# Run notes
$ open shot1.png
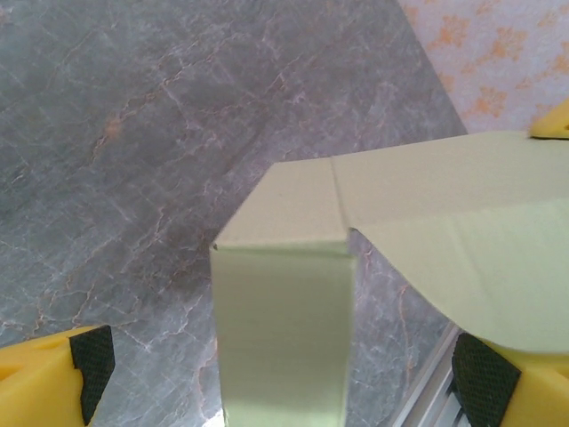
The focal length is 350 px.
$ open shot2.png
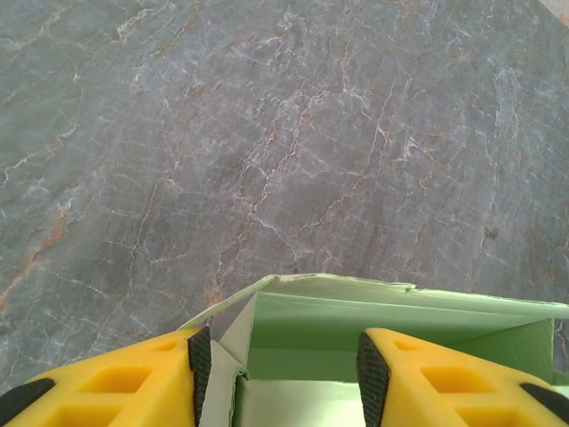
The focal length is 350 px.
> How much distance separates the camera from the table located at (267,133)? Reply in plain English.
26.4 cm.
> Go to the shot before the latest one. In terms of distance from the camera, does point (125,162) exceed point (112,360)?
yep
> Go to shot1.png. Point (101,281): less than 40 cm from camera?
yep
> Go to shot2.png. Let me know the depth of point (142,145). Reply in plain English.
The camera is 23.3 cm from point (142,145).
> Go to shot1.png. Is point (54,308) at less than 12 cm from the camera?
nope
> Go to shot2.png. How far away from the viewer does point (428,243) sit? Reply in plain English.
Point (428,243) sits about 27.4 cm away.
